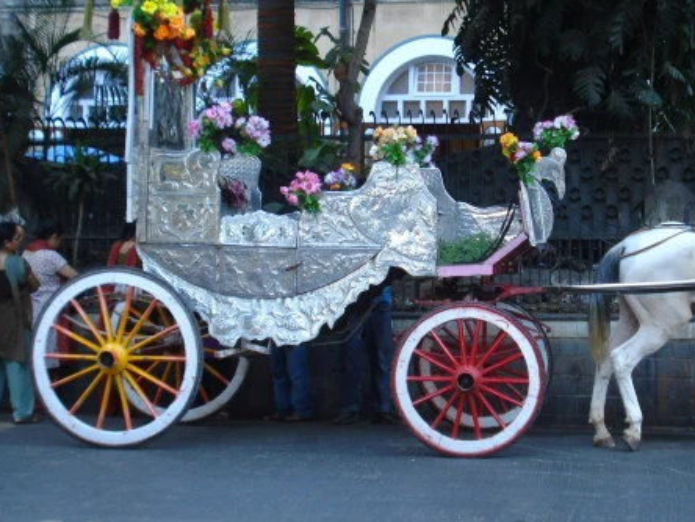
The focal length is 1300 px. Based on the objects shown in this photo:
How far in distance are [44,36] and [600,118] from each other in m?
5.94

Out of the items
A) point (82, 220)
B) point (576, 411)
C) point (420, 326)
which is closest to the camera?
point (420, 326)

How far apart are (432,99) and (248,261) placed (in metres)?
13.6

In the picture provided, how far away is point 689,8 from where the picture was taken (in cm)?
1165

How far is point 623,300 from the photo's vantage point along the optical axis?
8913mm

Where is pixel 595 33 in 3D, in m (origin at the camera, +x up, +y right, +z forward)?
(2.11, 2.31, 11.87)

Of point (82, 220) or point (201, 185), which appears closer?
point (201, 185)

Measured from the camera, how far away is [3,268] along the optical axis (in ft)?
33.0

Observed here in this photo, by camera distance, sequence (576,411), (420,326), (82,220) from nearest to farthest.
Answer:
(420,326) → (576,411) → (82,220)

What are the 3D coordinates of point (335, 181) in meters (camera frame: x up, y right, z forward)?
(0.55, -0.08, 8.93)

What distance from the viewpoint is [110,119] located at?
497 inches

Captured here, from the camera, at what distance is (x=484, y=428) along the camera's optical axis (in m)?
9.16

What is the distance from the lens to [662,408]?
32.5ft

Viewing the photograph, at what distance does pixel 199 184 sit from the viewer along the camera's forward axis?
8.84 meters

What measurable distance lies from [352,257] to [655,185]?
3708 millimetres

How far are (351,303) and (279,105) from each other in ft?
10.6

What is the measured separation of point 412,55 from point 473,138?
10.5 metres

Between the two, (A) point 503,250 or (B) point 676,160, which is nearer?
(A) point 503,250

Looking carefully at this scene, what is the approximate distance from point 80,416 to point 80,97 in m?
4.59

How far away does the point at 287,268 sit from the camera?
8777 millimetres

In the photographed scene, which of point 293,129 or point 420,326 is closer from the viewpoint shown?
point 420,326

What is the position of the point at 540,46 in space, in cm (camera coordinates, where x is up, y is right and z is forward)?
(204, 183, 1215)

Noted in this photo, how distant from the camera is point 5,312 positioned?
10169 mm
